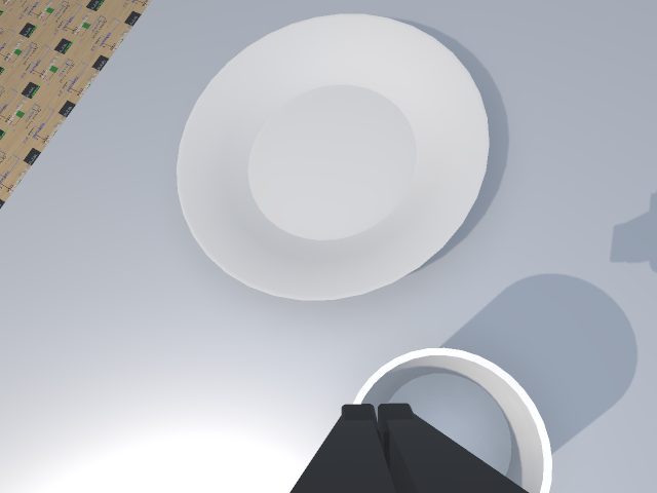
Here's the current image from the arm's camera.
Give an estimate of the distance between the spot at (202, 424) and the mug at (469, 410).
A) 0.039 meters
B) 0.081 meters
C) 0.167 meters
C
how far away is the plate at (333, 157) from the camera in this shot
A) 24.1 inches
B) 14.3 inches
B
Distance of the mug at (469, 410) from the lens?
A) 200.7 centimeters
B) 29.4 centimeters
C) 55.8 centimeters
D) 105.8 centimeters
B
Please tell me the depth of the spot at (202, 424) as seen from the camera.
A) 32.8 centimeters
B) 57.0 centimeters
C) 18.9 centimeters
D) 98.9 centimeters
A
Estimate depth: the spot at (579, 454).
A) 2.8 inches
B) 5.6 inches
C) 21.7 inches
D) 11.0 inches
D
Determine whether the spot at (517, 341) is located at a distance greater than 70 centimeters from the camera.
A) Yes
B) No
B
